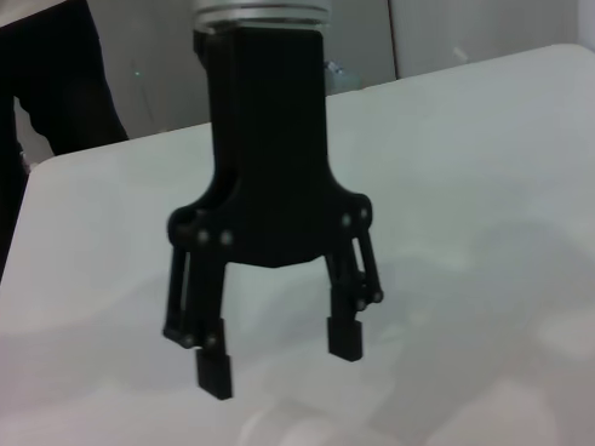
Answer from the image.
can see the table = true
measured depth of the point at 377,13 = 82.3 inches
